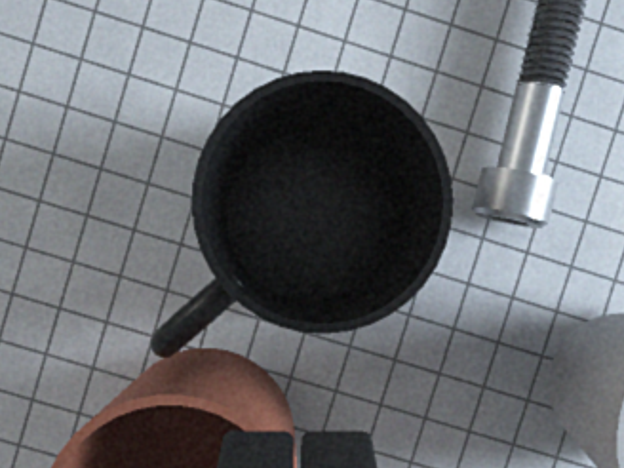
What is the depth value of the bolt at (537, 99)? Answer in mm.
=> 302 mm
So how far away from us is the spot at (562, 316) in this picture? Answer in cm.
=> 32.6 cm
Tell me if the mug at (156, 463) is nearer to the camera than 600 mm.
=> yes
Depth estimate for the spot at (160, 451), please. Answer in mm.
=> 314 mm
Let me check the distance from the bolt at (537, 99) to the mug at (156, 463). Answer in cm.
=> 21.4 cm
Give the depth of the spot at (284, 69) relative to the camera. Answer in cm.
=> 32.3 cm
